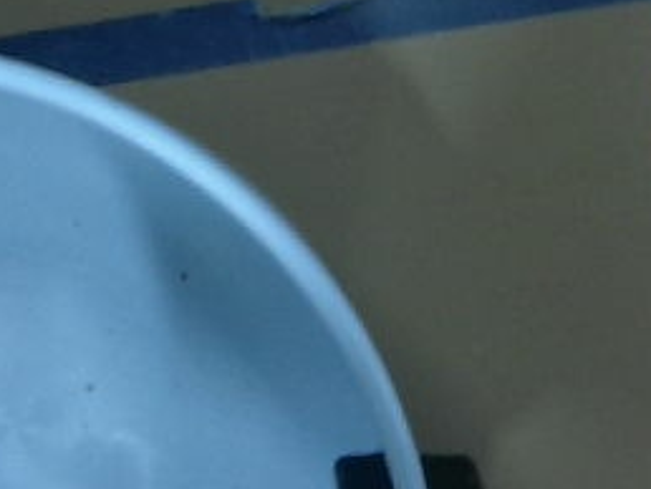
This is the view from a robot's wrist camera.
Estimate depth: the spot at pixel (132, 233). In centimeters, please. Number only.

17.4

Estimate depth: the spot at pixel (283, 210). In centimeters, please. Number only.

18.4

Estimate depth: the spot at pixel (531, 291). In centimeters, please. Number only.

18.8

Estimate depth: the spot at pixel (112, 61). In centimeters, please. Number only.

17.7

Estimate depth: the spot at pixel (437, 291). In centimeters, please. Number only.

18.8

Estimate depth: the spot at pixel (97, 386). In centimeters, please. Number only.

18.6

